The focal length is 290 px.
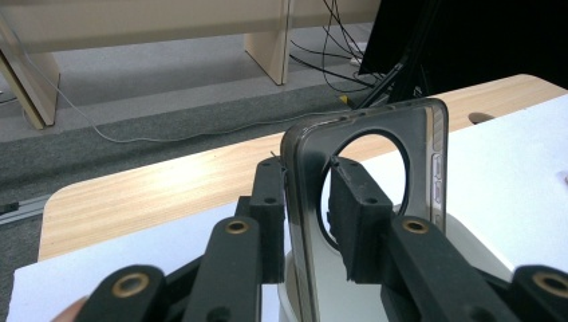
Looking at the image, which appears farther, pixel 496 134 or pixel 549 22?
pixel 549 22

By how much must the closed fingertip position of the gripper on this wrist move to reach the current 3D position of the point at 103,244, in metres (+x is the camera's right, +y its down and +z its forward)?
(-0.148, 0.057, 0.109)

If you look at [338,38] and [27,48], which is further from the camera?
[338,38]

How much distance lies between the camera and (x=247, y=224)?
0.071 meters

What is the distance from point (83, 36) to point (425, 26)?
1462mm

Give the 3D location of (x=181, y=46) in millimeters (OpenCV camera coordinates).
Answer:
(-738, -833, 2095)

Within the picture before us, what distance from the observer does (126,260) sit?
214mm

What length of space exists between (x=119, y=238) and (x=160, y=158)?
1.110 meters

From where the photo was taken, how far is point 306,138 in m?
0.097

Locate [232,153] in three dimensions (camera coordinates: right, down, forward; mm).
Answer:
(-60, -9, 339)

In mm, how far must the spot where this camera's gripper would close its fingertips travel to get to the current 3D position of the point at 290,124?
1404

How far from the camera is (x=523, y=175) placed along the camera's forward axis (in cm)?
31.6

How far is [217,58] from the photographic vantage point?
1996 mm

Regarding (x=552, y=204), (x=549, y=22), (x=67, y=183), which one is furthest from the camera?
(x=67, y=183)

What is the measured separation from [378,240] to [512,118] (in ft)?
1.460

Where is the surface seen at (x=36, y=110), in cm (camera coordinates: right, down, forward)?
(-109.1, -22.5, 127.5)

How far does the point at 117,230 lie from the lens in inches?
10.00

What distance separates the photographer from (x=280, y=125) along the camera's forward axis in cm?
149.1

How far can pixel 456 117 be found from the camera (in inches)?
17.01

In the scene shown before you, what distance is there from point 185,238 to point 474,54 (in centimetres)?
136.8

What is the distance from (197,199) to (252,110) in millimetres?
1317

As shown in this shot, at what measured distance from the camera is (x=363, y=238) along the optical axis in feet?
0.253

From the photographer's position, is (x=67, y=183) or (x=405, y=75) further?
(x=405, y=75)

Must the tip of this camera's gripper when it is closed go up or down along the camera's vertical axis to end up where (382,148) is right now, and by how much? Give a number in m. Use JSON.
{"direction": "up", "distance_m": 0.024}

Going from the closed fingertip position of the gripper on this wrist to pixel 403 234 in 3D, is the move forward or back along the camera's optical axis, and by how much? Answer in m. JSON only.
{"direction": "back", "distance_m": 0.047}

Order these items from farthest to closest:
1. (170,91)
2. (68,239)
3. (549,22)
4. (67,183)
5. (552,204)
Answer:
(170,91)
(67,183)
(549,22)
(552,204)
(68,239)

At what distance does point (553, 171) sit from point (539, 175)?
24 millimetres
